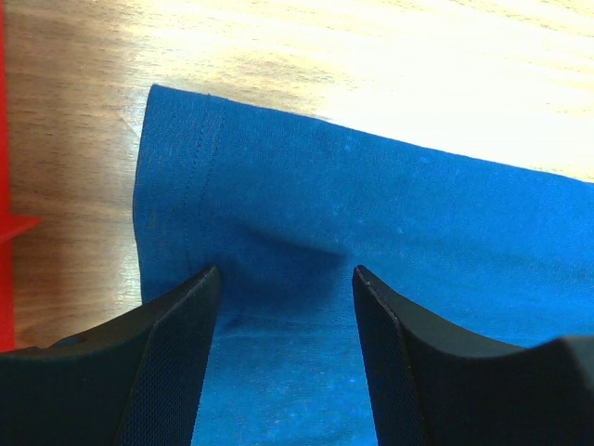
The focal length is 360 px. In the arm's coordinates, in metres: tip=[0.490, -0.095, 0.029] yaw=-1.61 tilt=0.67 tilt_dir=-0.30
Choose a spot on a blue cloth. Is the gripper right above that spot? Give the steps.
Blue cloth: at (283, 199)
Where the gripper would land: (281, 267)
Offset right in the image ≈ 0.001 m
Offset up in the image ≈ 0.030 m
Image right, in the arm's axes = (cos(yaw), sin(yaw)) = (cos(-1.61), sin(-1.61)) = (-0.039, -0.999)
Image up, in the arm's axes = (-sin(yaw), cos(yaw)) = (0.999, -0.039)
Move = offset right × image right + offset up × image up = 0.001 × (-0.039, -0.999) + 0.030 × (0.999, -0.039) = (0.030, -0.002) m
New position = tip + move = (0.490, -0.095) + (0.030, -0.002) = (0.520, -0.097) m
Distance to move = √(0.030² + (-0.002)²) = 0.030 m
Lined up (within 0.02 m)? 0.030 ≥ 0.02, so no
